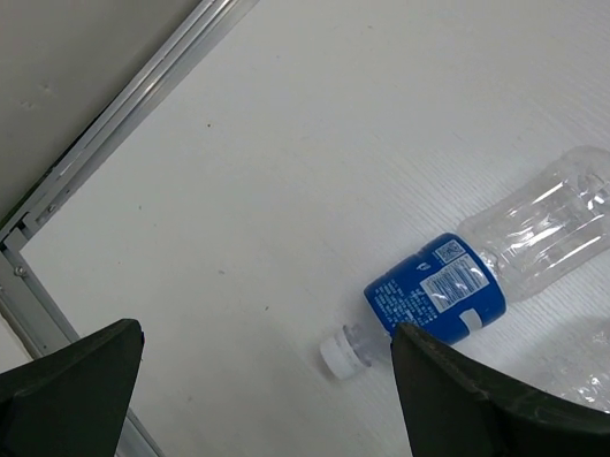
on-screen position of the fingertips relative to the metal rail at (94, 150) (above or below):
below
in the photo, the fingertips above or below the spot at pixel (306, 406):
above
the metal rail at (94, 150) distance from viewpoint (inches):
17
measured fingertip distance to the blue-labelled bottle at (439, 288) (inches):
6
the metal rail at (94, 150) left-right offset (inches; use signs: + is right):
-7
